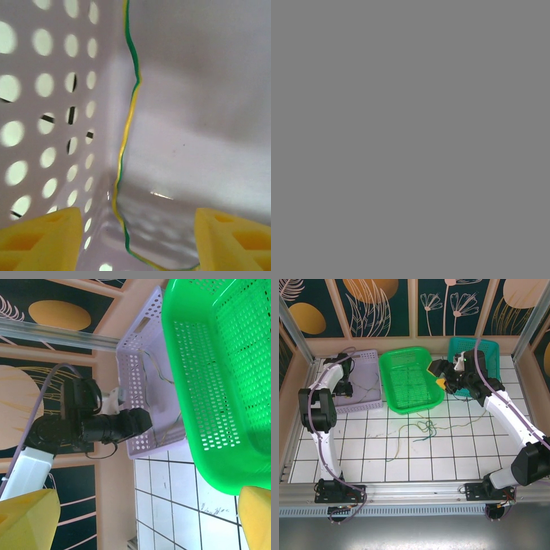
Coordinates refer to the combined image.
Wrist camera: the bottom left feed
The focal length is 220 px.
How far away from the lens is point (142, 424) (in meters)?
0.497

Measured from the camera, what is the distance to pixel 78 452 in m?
0.758

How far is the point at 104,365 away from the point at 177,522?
0.582 meters

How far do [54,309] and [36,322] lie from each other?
9.9cm

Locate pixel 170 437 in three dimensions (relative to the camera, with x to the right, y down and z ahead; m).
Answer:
(0.087, 0.058, 0.558)

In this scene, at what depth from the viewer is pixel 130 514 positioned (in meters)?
0.802

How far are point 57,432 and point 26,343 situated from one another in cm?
46.9

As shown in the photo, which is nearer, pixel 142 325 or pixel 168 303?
pixel 168 303

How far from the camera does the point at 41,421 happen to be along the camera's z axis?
0.395 m

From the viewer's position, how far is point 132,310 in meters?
0.660

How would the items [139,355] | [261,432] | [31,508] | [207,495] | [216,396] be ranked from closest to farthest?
1. [31,508]
2. [261,432]
3. [216,396]
4. [207,495]
5. [139,355]

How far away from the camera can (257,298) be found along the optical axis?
345 millimetres

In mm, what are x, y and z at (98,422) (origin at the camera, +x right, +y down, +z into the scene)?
(-73, 17, 454)

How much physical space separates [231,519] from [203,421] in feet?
0.632

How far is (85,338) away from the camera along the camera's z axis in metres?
0.796

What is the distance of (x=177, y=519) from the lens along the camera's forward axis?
53.3cm

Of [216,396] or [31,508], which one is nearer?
[31,508]
